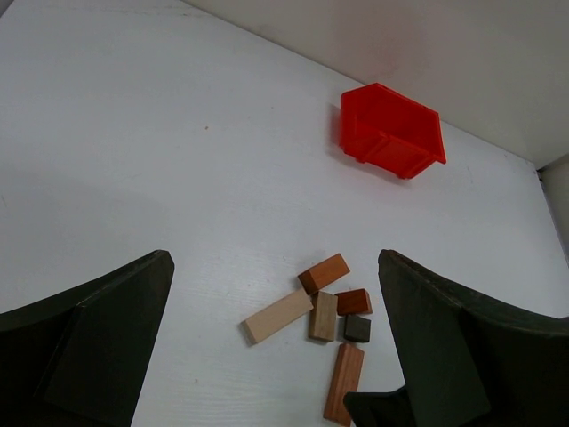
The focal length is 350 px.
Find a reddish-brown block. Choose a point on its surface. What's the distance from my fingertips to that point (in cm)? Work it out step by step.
Where the fingertips would meet: at (273, 256), depth ~ 14.9 cm
Reddish-brown block: at (352, 302), depth ~ 46.5 cm
Ahead = object depth - fingertip depth = 46.5 - 14.9 = 31.6 cm
Right of the fingertips ~ 9.4 cm
Down from the fingertips ~ 9.5 cm
Total distance = sqrt(ahead**2 + right**2 + down**2) = sqrt(31.6**2 + 9.4**2 + 9.5**2) = 34.3 cm
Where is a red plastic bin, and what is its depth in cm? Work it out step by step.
Location: (407, 128)
Edges: (341, 109), (445, 160)
Span in the image = sqrt((445 - 341)**2 + (160 - 109)**2) = 116 px
Actual span ~ 19.9 cm
Depth = focal length * actual span / span in the image = 350 * 19.9 / 116 = 60.0 cm
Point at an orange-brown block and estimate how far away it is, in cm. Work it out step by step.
Location: (318, 276)
Edges: (303, 285), (344, 261)
Span in the image = sqrt((344 - 303)**2 + (285 - 261)**2) = 48 px
Actual span ~ 6.4 cm
Depth = focal length * actual span / span in the image = 350 * 6.4 / 48 = 46.7 cm
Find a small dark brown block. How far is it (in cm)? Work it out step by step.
Location: (356, 326)
Edges: (357, 316), (357, 342)
Span in the image = 342 - 316 = 26 px
Actual span ~ 3.2 cm
Depth = focal length * actual span / span in the image = 350 * 3.2 / 26 = 43.1 cm
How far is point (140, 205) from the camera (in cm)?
41.4
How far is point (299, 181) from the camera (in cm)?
53.5
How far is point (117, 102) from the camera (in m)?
0.459
